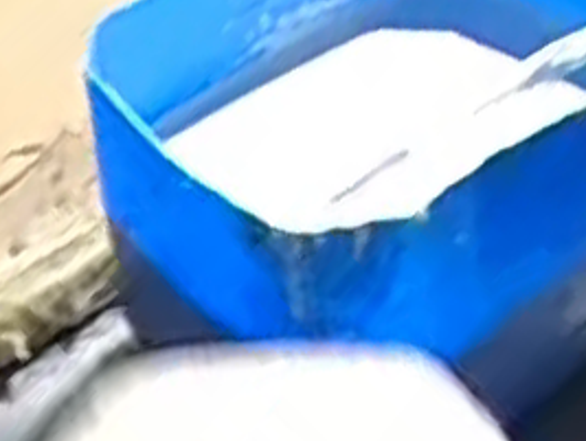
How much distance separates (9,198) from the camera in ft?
1.796

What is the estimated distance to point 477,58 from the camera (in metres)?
0.526

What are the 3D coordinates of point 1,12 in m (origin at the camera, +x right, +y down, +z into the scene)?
(-0.124, -0.088, 0.630)

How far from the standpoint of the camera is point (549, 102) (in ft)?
1.695

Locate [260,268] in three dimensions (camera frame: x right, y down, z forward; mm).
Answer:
(-9, 13, 384)

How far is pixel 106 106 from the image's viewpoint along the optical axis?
424 mm

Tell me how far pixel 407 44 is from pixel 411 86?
0.020 m

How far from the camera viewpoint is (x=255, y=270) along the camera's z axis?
0.387 m

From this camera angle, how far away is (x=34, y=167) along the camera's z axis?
559mm

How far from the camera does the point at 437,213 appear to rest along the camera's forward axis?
38.4 cm

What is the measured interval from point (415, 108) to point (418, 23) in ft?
0.107

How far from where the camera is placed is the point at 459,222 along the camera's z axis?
39.3cm

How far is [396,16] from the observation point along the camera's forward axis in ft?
1.817

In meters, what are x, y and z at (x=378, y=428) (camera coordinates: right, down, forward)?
(0.015, 0.037, 0.261)
